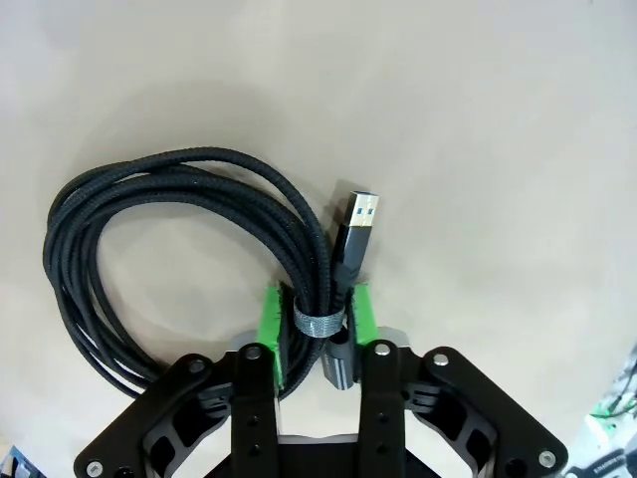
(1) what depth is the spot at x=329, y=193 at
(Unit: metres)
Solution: ~0.130 metres
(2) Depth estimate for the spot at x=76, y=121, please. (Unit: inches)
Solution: ~4.3 inches
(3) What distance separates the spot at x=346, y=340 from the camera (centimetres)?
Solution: ~14.9 centimetres
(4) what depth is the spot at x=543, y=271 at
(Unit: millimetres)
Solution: ~153 millimetres
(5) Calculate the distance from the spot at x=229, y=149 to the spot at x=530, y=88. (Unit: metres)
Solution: ~0.114 metres
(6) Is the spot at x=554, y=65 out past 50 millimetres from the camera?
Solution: Yes
